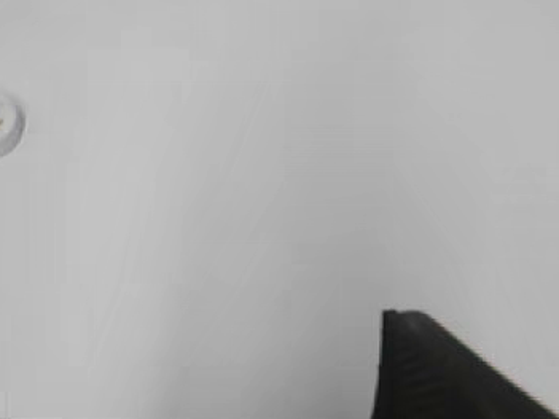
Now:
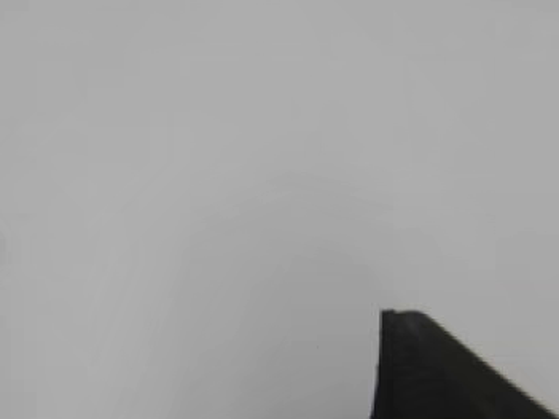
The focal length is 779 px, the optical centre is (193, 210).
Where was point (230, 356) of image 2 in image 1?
[256, 266]
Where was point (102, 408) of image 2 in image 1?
[121, 306]
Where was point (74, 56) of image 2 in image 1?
out of view
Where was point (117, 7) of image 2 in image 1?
out of view
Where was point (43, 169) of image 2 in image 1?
[77, 40]
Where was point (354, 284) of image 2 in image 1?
[396, 203]
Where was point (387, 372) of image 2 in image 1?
on the gripper
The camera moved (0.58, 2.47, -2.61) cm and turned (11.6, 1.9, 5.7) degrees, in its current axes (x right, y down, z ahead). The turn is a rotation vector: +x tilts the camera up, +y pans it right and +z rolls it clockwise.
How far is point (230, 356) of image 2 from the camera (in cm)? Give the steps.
In image 1: (256, 266)
Lens distortion: small
Corrected for the turn = (256, 266) rotated by (-11.6, -1.9, -5.7) degrees = (245, 423)
Parallax in y = 423 − 356 = 67 px
Pixels from centre = 423 − 210 = 213 px
Depth = (focal length × move down − pixels from centre × move ahead) / parallax = (779 × 2.47 − 213 × (-2.61)) / 67 = (1924.13 − (-555.93)) / 67 = 2480.06 / 67 = 37.0 cm
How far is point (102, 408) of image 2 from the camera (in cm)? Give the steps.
In image 1: (121, 306)
Lens distortion: small
Corrected for the turn = (121, 306) rotated by (-11.6, -1.9, -5.7) degrees = (109, 481)
Parallax in y = 481 − 408 = 73 px
Pixels from centre = 481 − 210 = 271 px
Depth = (focal length × move down − pixels from centre × move ahead) / parallax = (779 × 2.47 − 271 × (-2.61)) / 73 = (1924.13 − (-707.31)) / 73 = 2631.44 / 73 = 36.0 cm
